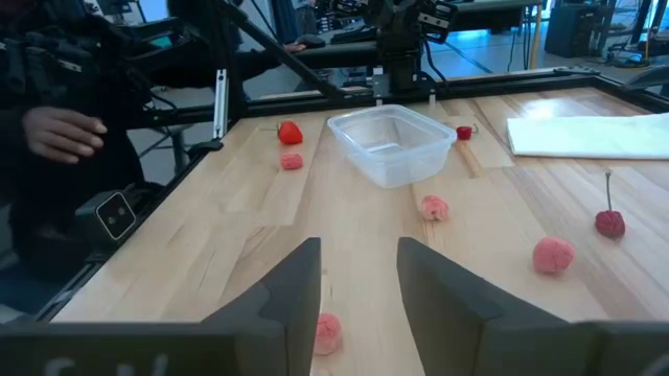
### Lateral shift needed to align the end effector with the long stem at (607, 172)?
Right: 308 mm.

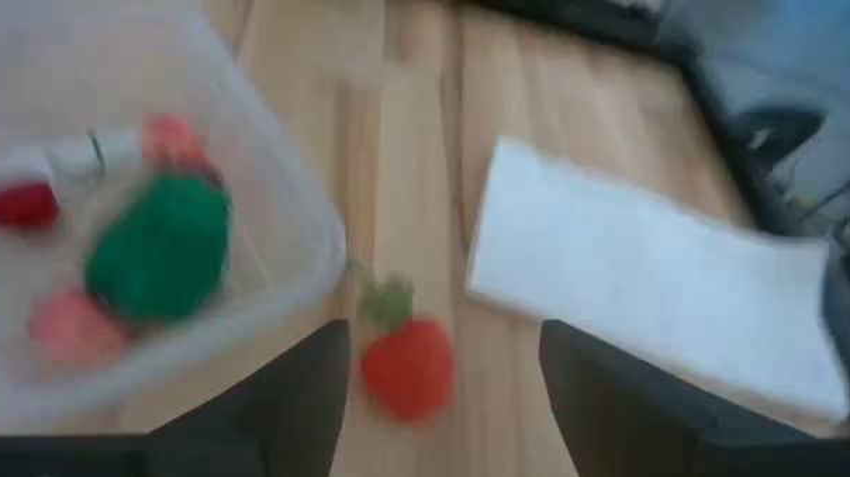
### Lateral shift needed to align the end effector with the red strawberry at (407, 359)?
Left: 11 mm.

